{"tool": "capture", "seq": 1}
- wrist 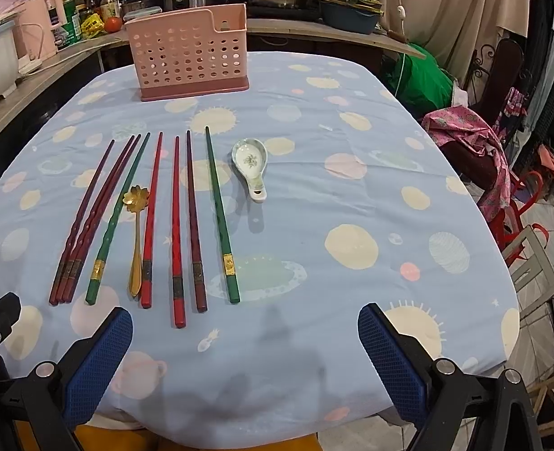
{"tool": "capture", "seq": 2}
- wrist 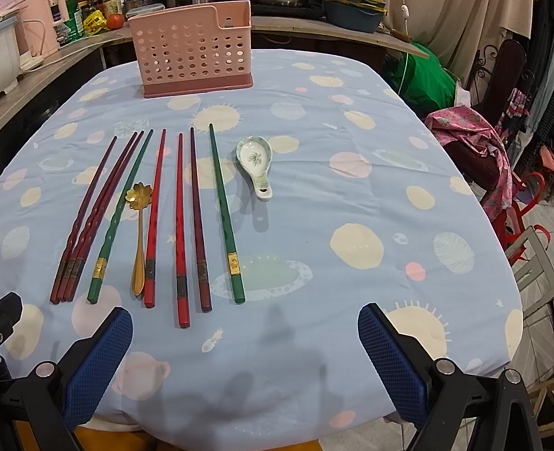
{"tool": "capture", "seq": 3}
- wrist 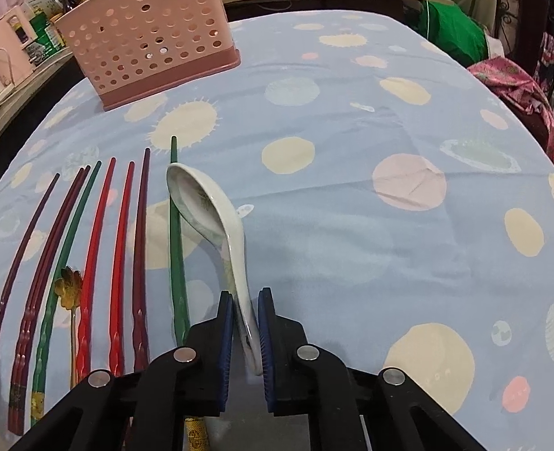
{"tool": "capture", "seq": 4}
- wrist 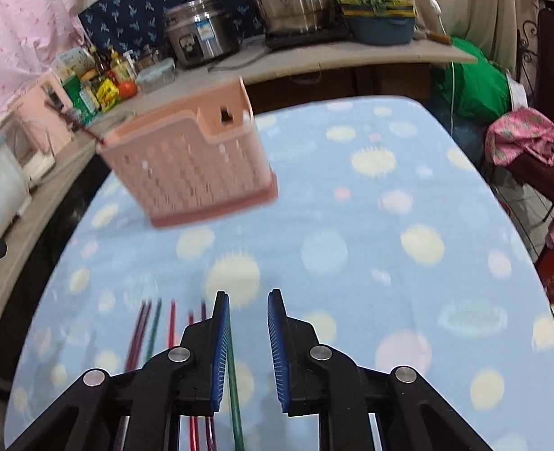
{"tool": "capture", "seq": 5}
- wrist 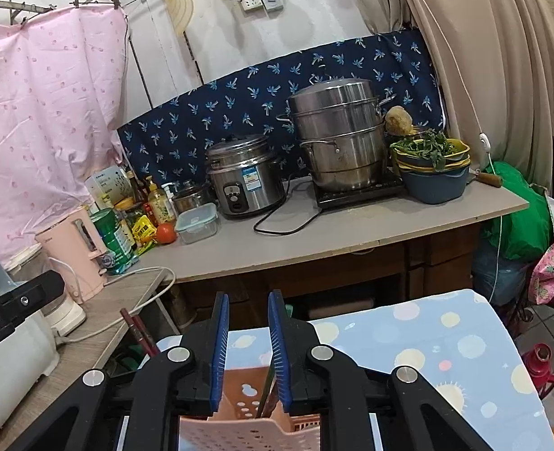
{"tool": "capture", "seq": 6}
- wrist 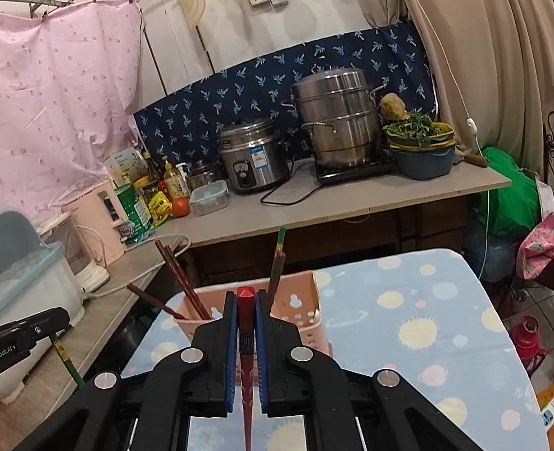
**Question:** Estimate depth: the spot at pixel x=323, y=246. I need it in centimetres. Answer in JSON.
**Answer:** {"value_cm": 89.8}

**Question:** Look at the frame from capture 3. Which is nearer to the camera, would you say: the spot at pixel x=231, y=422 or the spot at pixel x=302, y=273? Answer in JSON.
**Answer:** {"value": "spot at pixel x=231, y=422"}

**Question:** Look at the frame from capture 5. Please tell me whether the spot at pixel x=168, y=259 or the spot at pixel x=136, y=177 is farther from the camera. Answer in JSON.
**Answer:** {"value": "spot at pixel x=136, y=177"}

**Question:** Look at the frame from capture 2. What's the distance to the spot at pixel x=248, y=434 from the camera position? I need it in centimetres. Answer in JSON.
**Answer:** {"value_cm": 13.8}

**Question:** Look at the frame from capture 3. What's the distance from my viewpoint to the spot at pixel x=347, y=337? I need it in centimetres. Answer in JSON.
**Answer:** {"value_cm": 11.3}

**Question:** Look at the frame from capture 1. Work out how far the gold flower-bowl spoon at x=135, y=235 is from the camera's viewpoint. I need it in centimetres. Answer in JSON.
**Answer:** {"value_cm": 22.7}

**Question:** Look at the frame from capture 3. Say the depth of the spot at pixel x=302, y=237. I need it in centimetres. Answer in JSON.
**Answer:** {"value_cm": 14.4}

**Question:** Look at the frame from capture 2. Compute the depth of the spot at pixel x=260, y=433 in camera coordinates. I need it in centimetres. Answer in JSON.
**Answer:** {"value_cm": 13.9}

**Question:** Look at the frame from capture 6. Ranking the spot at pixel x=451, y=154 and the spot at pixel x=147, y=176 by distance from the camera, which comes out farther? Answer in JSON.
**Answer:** {"value": "spot at pixel x=147, y=176"}

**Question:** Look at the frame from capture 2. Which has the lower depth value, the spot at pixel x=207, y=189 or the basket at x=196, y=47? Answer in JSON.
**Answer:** {"value": "spot at pixel x=207, y=189"}

